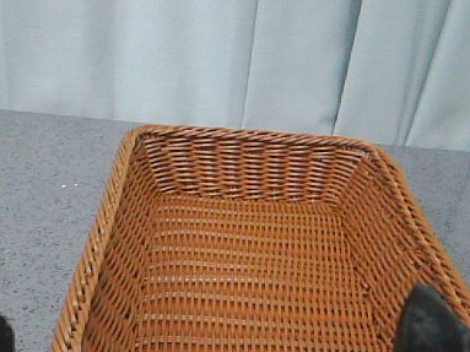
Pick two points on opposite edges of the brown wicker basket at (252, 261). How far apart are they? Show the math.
Actual span ≈ 24.2 cm
Edges: (72, 283), (469, 293)
Apparent span = sqrt((469 - 72)^2 + (293 - 283)^2) = 397 px
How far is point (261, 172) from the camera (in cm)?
56.6
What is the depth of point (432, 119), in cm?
74.8
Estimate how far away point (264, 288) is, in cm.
45.1
